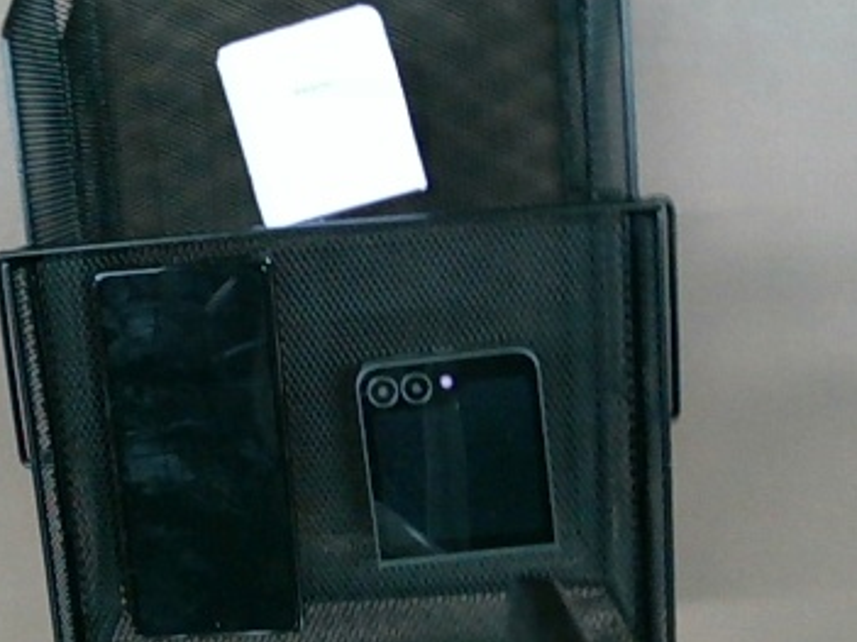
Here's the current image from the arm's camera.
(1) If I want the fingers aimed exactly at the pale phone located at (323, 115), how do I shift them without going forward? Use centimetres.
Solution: right: 2.1, then up: 9.2
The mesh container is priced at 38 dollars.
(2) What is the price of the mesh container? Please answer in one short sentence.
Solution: The mesh container is priced at 38 dollars.
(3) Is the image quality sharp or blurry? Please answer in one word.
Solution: Blurry
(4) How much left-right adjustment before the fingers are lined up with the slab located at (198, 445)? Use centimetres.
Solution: left: 3.0
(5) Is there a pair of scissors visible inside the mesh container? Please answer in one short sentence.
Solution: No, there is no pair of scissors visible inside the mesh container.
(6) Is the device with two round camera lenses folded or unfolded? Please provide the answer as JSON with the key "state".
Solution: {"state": "folded"}
